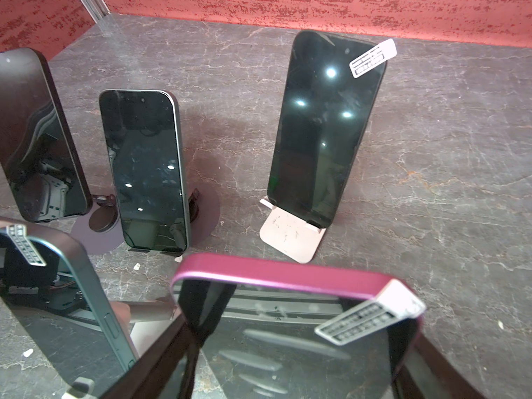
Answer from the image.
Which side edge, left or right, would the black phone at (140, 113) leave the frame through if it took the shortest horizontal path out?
left
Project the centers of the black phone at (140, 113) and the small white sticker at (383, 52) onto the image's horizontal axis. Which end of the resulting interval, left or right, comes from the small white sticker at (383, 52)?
right
